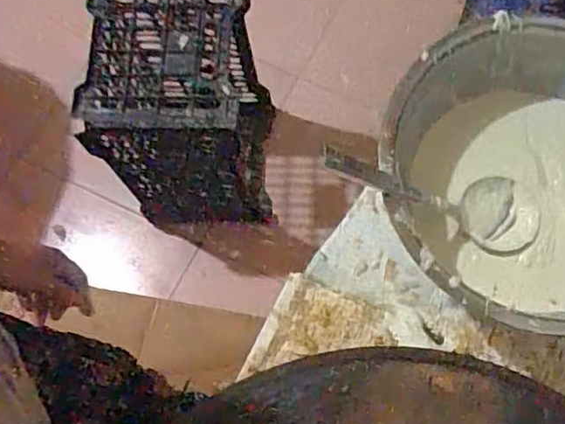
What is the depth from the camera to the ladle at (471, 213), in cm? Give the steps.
Edges: (326, 147), (524, 250)
Actual size parallel to the image plane ≈ 27.8 cm
Size in the image = √((524 − 326)² + (250 − 147)²) = 223 px
Focal length ≈ 610 px
Distance = focal length × actual size / size in the image = 610 × 27.8 / 223 = 76.0 cm
